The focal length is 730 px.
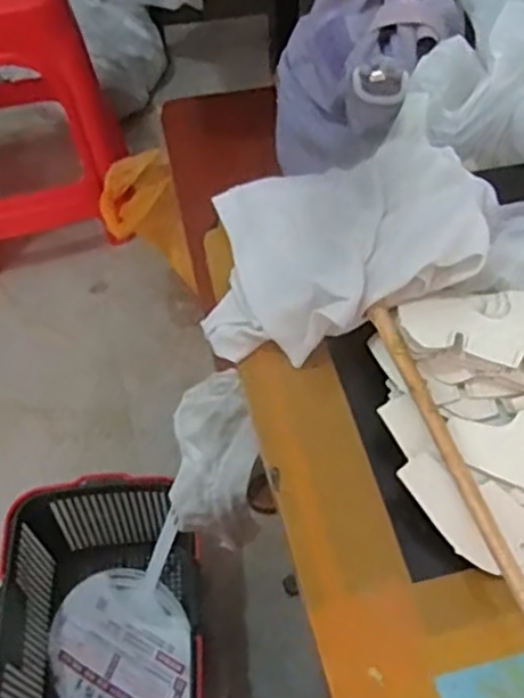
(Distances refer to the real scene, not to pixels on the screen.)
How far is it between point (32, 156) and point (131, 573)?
114.4 cm

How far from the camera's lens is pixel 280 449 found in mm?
387

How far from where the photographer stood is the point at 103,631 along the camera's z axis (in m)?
0.996

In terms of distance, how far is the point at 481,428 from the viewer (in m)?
0.365

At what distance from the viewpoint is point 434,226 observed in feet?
1.312

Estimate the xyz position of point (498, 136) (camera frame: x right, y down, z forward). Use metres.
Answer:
(0.169, -0.152, 0.519)

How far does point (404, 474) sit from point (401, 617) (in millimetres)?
68

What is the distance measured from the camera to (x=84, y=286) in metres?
1.493

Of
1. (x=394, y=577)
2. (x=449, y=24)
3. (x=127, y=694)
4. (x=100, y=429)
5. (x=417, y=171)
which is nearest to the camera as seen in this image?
(x=394, y=577)

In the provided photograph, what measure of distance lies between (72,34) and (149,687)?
1069 mm

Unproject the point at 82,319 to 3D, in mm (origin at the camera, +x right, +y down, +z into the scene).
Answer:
(-344, -56, 1426)

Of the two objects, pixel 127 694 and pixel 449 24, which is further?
pixel 127 694

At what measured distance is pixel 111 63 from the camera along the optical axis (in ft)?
5.663

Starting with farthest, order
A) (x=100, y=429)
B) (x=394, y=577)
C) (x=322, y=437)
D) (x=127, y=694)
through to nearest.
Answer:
(x=100, y=429) → (x=127, y=694) → (x=322, y=437) → (x=394, y=577)

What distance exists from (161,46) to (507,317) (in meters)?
1.733

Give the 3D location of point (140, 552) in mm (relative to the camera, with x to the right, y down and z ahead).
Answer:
(-178, 301, 1076)

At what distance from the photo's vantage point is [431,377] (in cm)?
38.7

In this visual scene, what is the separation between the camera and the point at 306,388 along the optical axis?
1.353 ft

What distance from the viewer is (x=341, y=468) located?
0.381 metres

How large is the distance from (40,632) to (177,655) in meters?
0.222

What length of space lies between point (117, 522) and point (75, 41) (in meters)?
0.841

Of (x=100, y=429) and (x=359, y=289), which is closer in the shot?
(x=359, y=289)

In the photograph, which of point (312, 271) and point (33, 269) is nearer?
point (312, 271)
